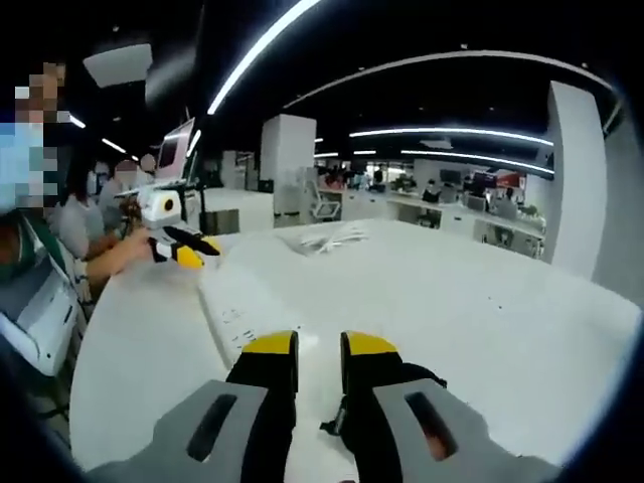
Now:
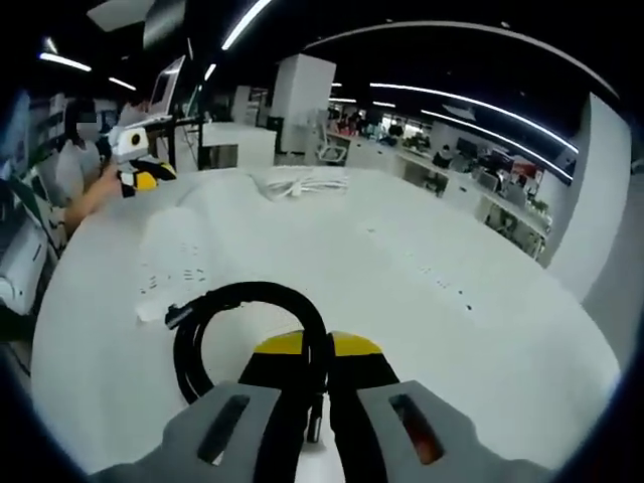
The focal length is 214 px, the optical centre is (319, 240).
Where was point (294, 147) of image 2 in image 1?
[287, 208]
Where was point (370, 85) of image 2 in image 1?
[350, 135]
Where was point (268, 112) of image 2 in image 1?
[257, 175]
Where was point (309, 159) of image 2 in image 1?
[304, 218]
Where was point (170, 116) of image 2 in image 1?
[184, 179]
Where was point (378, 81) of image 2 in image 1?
[357, 129]
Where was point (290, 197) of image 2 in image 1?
[324, 253]
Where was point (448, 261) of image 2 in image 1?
[470, 280]
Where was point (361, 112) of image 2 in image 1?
[345, 164]
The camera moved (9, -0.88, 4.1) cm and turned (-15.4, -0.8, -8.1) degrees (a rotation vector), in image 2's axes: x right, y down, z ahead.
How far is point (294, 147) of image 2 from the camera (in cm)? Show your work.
In image 1: (287, 208)
Lens distortion: too large to triangulate
Estimated depth ~ 429.2 cm
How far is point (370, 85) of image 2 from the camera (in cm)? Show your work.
In image 1: (350, 135)
Lens distortion: too large to triangulate
Estimated depth ~ 425.9 cm
